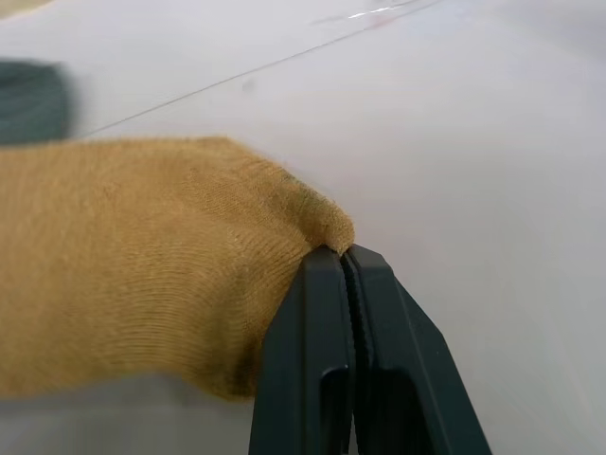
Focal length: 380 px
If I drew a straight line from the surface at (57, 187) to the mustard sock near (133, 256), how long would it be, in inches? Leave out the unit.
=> 1.3
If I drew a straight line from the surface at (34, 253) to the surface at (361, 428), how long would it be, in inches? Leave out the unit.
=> 3.2
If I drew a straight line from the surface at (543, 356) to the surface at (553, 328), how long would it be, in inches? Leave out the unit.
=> 0.3
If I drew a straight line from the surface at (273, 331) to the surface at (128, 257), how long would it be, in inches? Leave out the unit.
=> 1.6
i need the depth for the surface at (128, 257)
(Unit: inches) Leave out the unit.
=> 3.3
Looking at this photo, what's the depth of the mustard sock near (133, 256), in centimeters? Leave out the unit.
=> 8.5
